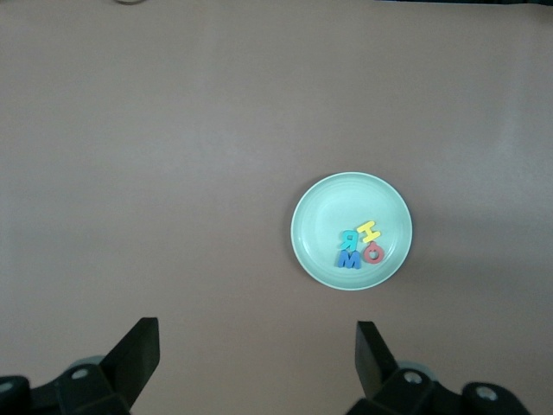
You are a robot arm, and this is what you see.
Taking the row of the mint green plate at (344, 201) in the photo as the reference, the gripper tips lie below it.
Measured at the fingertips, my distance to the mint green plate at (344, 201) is 43.9 cm.
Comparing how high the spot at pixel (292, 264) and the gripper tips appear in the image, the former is higher.
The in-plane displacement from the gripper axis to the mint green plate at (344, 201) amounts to 12.2 cm to the right and 4.3 cm up.
